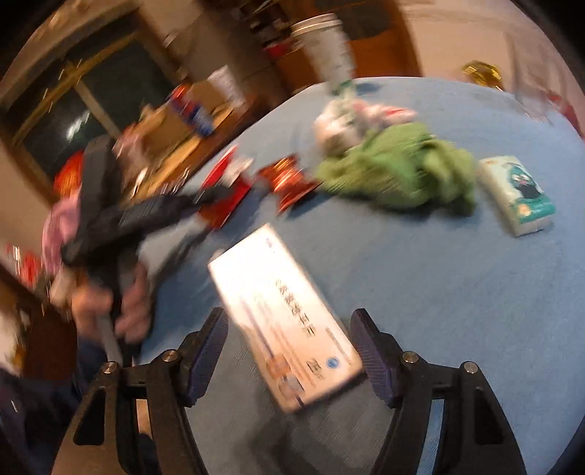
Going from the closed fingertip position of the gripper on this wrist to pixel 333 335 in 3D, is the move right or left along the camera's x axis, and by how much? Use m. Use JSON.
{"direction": "right", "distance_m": 0.023}

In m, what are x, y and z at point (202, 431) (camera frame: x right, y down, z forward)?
(-0.062, 0.130, 0.114)

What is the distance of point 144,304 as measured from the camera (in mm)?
181

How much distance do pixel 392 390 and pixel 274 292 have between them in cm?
9.3

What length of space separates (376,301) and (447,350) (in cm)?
5.5

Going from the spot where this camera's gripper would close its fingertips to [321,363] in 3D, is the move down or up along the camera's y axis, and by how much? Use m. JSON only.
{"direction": "down", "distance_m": 0.023}

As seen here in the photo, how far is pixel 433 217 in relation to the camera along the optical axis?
0.143m

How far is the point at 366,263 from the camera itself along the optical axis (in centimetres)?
14.7

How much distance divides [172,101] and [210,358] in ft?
1.927

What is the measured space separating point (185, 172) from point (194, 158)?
0.179 feet

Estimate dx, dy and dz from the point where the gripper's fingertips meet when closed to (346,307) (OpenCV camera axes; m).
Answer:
(0.035, -0.002, 0.006)

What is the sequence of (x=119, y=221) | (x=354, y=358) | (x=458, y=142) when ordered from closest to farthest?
(x=354, y=358)
(x=119, y=221)
(x=458, y=142)

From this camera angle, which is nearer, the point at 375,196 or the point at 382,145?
the point at 382,145

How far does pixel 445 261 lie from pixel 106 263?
0.266 meters

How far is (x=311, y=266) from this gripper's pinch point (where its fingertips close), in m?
0.047

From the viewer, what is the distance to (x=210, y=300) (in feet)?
0.614

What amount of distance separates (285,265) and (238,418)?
0.109 m

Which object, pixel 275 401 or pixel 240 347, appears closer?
pixel 275 401

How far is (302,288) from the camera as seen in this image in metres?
0.134

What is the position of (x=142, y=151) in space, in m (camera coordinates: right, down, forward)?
(-0.496, -0.343, 0.584)

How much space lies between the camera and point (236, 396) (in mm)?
125

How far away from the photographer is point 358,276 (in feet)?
0.474

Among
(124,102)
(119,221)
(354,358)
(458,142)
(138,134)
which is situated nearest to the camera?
(354,358)

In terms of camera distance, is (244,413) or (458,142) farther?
(458,142)

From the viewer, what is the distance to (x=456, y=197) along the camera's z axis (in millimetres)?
124

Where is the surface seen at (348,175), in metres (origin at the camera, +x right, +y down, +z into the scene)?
(0.049, -0.064, 0.174)

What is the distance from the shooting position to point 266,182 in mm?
216
